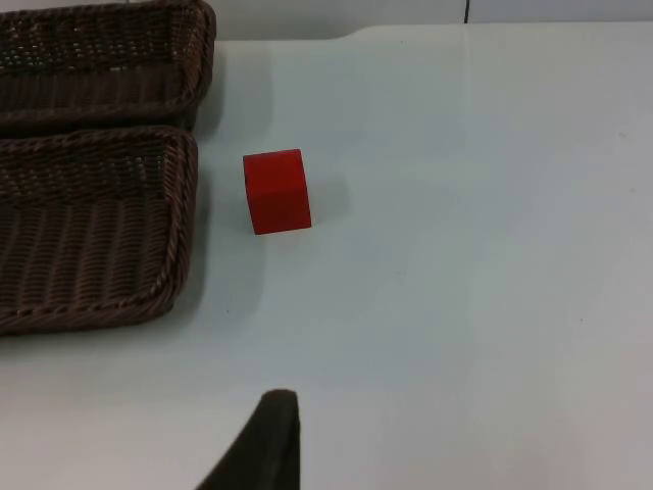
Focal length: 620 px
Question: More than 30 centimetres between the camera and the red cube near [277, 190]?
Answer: Yes

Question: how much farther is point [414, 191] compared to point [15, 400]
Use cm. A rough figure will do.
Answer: 11 centimetres

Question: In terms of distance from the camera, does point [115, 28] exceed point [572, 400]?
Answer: Yes

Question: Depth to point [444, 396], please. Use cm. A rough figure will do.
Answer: 42 centimetres

